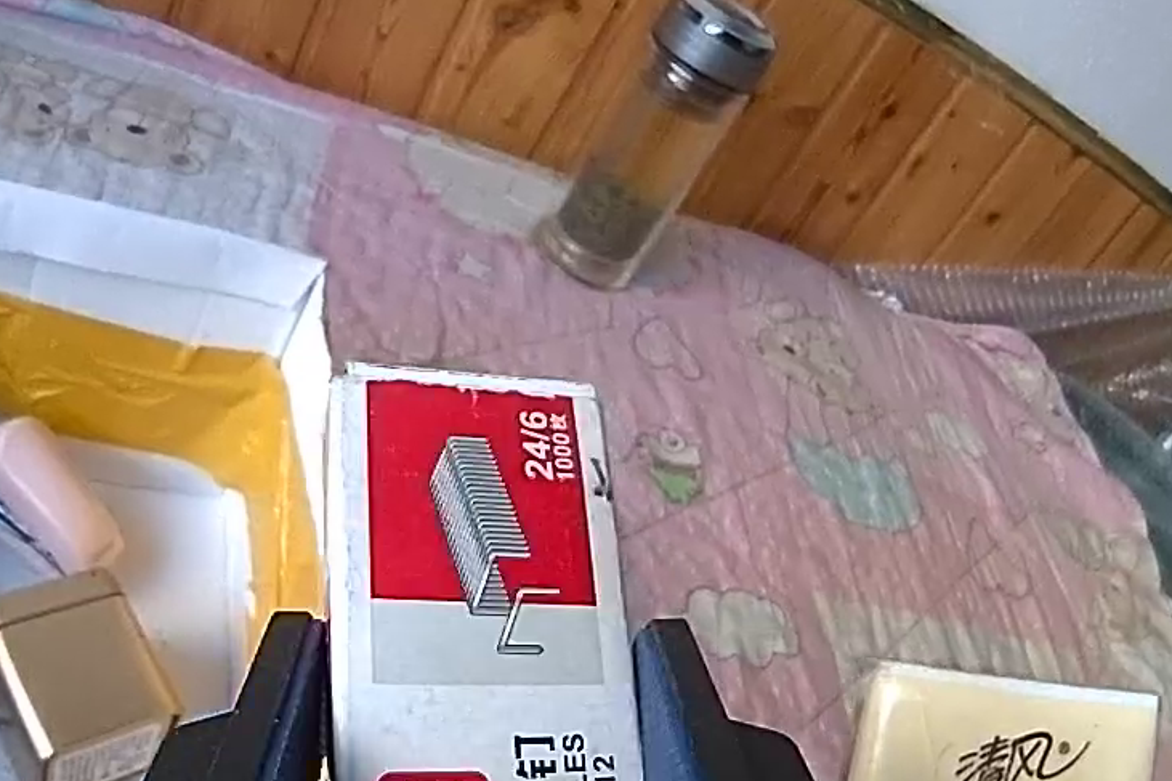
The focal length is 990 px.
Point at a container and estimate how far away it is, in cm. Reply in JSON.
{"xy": [712, 50], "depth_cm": 50.6}
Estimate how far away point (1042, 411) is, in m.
0.79
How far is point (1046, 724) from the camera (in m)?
0.13
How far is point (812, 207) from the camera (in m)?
0.75
